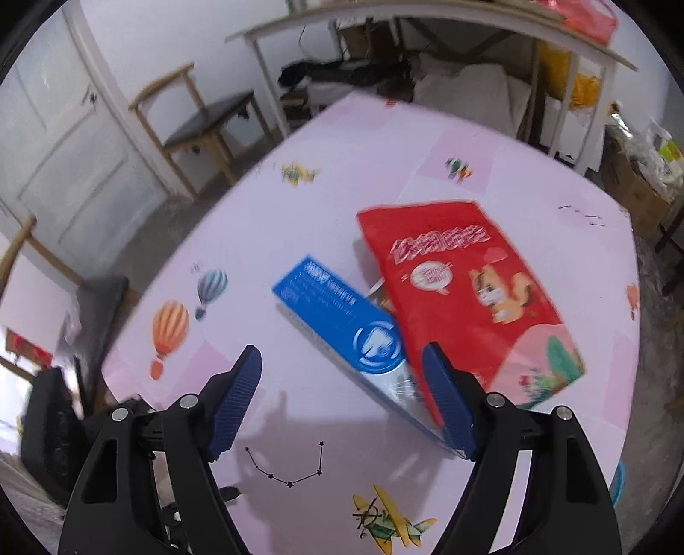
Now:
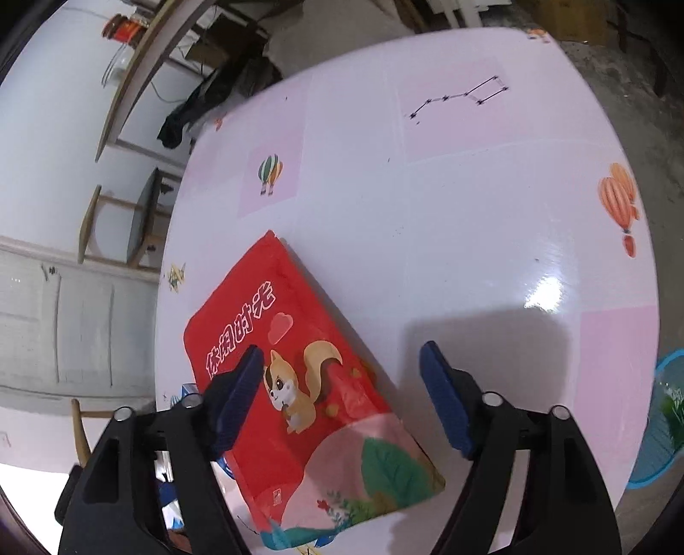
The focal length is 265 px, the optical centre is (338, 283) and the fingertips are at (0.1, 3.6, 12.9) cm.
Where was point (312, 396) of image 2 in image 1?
[520, 301]
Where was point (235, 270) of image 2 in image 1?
[442, 204]
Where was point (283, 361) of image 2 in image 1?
[495, 275]
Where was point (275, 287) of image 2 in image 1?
[486, 232]
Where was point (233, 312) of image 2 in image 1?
[441, 227]
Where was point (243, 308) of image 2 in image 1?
[455, 229]
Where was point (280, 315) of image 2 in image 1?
[495, 249]
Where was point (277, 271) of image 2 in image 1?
[486, 225]
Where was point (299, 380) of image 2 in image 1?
[509, 290]
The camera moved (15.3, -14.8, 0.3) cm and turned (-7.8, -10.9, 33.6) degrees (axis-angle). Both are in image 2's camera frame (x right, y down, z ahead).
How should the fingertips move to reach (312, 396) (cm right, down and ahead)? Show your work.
Same point in image 1: (520, 301)
Lens distortion: too large to triangulate
Estimated depth ≈ 12.7 cm
Right of the camera ≈ -1.3 cm
Down from the camera ≈ 5.8 cm
From the fingertips = (right, down, depth) - fingertips = (-1.3, 5.8, 12.7) - (0.1, 3.6, 12.9) = (-1.4, 2.2, -0.2) cm
Would the fingertips close on that exact spot? no
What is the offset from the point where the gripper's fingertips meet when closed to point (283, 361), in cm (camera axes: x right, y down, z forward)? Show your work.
Same point in image 1: (495, 275)
Lens distortion: too large to triangulate
Estimated depth ≈ 14.4 cm
Right of the camera ≈ -3.2 cm
Down from the camera ≈ 4.5 cm
From the fingertips = (right, down, depth) - fingertips = (-3.2, 4.5, 14.4) - (0.1, 3.6, 12.9) = (-3.3, 0.9, 1.5) cm
Would the fingertips close on that exact spot? maybe
